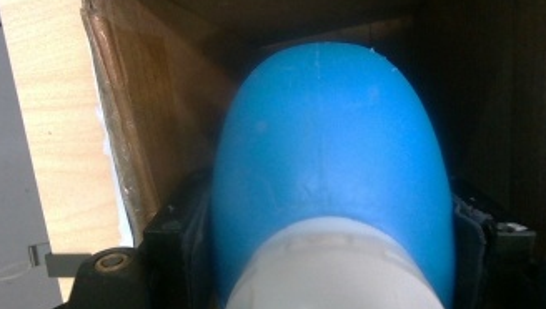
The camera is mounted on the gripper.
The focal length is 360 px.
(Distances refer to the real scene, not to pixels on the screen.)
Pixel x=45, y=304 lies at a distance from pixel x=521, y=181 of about 1382 mm.
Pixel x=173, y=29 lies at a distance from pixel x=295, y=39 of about 116 mm.
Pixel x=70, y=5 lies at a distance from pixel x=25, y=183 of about 1018 mm.
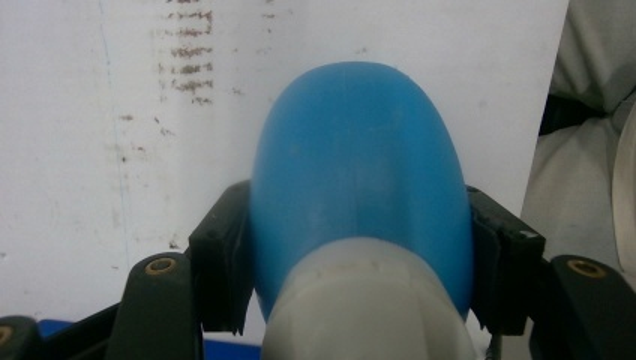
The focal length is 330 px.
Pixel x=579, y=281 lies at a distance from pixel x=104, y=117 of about 280 mm.
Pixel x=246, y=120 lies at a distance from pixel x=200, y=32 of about 65 mm.
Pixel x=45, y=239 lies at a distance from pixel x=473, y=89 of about 350 mm.
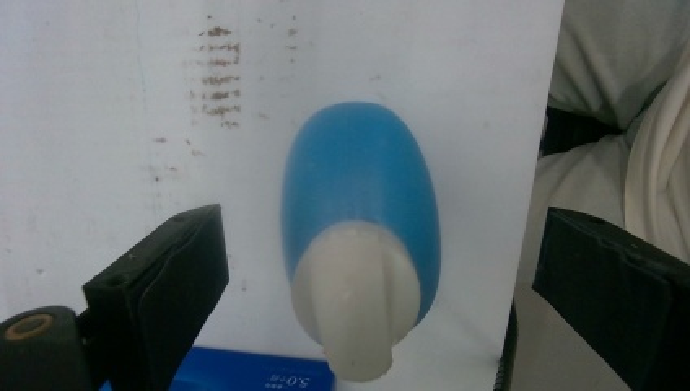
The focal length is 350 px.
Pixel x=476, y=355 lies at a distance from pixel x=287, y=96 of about 261 mm.
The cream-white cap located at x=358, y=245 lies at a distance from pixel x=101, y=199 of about 292 mm.
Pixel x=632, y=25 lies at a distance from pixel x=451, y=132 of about 246 mm.
